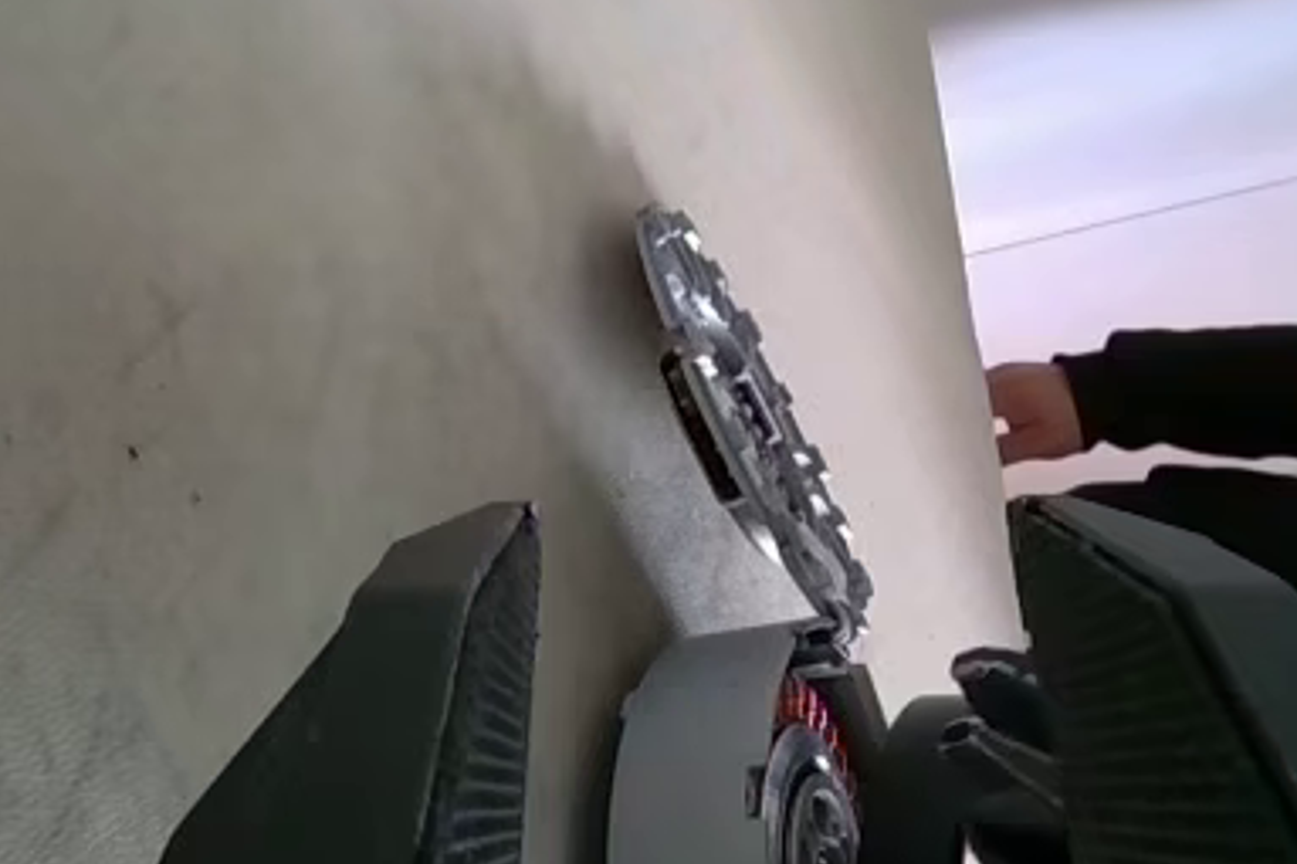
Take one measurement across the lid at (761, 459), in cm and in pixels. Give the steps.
Actual size ≈ 8.0 cm
Edges: (641, 219), (850, 637)
Apparent size = √((850 - 641)² + (637 - 219)²) = 467 px
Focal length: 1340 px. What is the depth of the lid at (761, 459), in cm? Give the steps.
Distance from the camera = focal length · actual size / apparent size = 1340 · 8.0 / 467 = 23.0 cm
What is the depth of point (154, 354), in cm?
12.5
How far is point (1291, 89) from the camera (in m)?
1.070
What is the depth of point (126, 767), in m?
0.111
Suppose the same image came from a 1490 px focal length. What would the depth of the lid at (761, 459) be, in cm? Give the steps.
Distance from the camera = focal length · actual size / apparent size = 1490 · 8.0 / 467 = 25.5 cm
